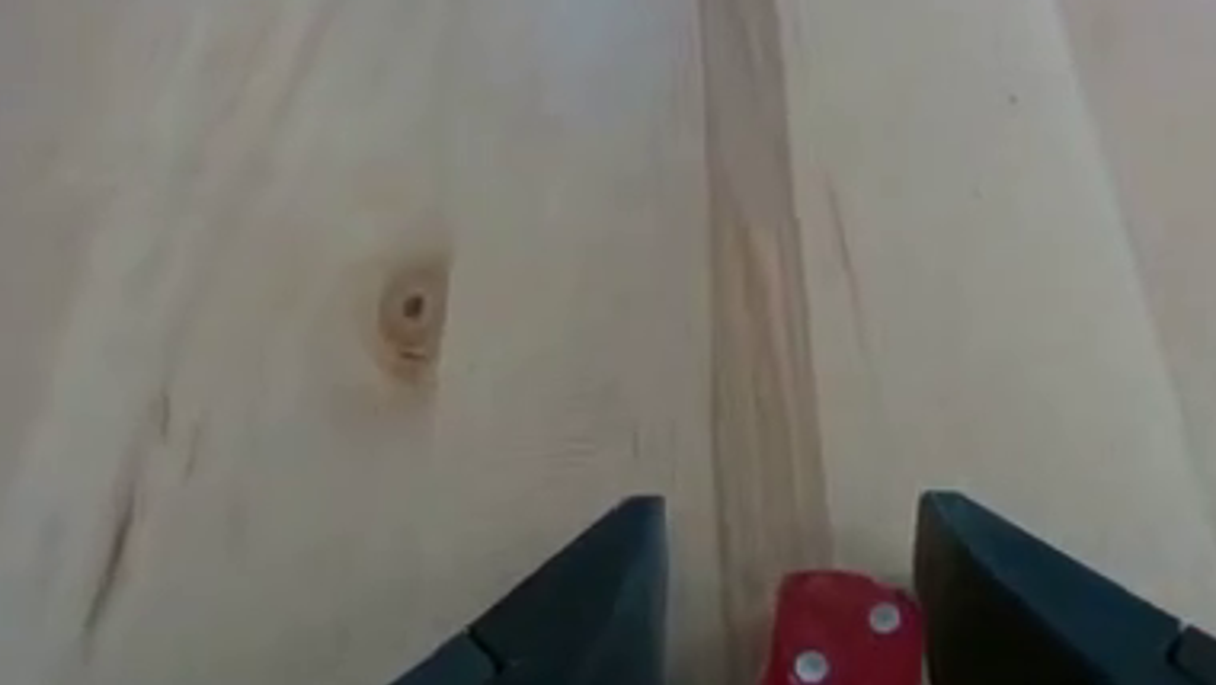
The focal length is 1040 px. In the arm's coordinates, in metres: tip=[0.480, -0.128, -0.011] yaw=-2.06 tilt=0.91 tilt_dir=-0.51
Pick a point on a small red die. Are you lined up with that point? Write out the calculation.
Small red die: at (836, 664)
Spot straight below the gripper: (811, 556)
Gap right in the picture ≈ 0.000 m
Gap up in the picture ≈ -0.016 m
Picture right, in the arm's axes = (cos(yaw), sin(yaw)) = (cos(-2.06), sin(-2.06)) = (-0.470, -0.883)
Picture up, in the arm's axes = (-sin(yaw), cos(yaw)) = (0.883, -0.470)
Move = gap right × picture right + gap up × picture up = 0.000 × (-0.470, -0.883) + (-0.016) × (0.883, -0.470) = (-0.014, 0.008) m
Target = tip + move = (0.480, -0.128) + (-0.014, 0.008) = (0.466, -0.120) m
Distance to move = √((-0.014)² + 0.008²) = 0.016 m
Lined up (within 0.02 m)? 0.016 < 0.02, so yes
